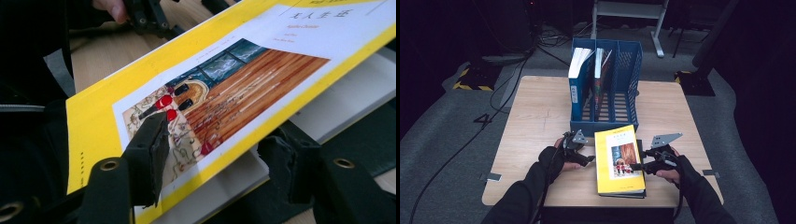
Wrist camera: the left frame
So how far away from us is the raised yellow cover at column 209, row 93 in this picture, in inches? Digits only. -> 5.8
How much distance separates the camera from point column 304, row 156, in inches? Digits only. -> 2.7
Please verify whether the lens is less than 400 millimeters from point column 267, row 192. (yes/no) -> Yes.
